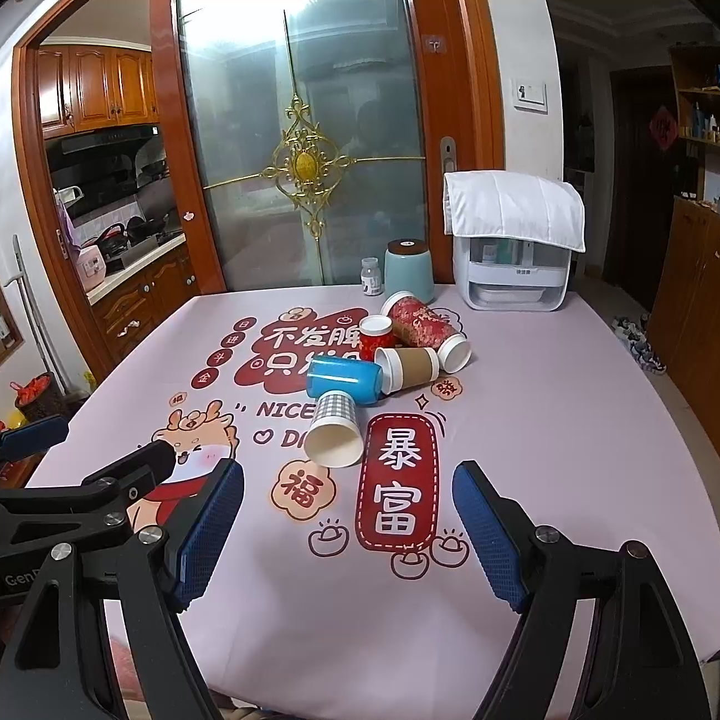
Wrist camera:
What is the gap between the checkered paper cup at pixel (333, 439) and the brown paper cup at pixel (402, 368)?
7.2 cm
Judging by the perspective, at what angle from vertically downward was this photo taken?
55°
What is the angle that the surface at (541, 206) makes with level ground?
55°
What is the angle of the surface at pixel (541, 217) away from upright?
25°
